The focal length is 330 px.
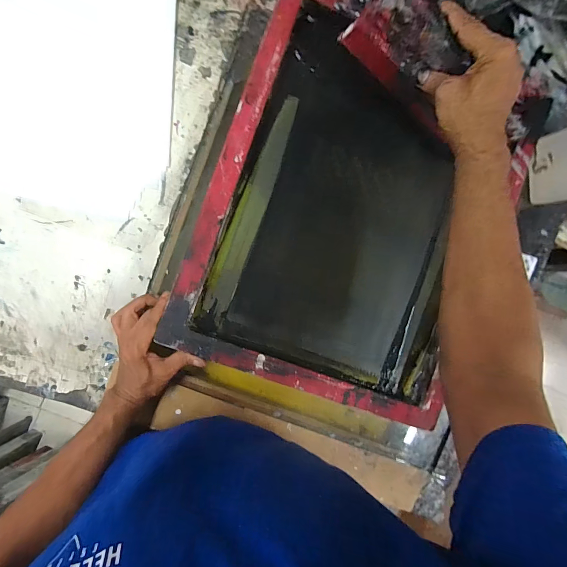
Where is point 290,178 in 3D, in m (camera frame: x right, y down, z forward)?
(0.007, -0.145, 0.473)

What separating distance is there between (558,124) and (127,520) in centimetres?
75.5

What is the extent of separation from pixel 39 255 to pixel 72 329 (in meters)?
0.113

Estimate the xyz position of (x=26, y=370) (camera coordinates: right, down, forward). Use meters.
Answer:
(-0.369, 0.125, 0.436)

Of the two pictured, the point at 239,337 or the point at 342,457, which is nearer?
the point at 239,337

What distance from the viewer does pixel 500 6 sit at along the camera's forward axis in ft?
2.011

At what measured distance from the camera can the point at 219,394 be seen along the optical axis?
0.500 m

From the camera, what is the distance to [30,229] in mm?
434

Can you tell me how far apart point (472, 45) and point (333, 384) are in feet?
1.315

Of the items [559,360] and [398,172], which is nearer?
[398,172]

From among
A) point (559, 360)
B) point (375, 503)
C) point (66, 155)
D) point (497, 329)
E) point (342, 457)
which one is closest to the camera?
point (375, 503)

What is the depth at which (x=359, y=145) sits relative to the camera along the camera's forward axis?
48.7 cm

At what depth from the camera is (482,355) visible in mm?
330

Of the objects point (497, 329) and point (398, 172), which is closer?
point (497, 329)

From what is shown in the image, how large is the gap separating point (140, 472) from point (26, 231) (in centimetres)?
37.1

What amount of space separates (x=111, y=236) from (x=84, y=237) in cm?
3.8

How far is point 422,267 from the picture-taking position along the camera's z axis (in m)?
0.514

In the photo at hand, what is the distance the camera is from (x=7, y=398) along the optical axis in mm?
1105

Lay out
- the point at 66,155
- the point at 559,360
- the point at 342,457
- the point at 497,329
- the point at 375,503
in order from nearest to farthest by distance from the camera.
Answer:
the point at 375,503 → the point at 497,329 → the point at 66,155 → the point at 342,457 → the point at 559,360

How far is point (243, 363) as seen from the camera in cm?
42.9

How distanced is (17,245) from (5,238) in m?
0.016

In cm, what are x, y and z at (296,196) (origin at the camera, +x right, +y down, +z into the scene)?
(1.6, -12.1, 47.6)

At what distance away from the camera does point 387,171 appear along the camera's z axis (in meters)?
0.499
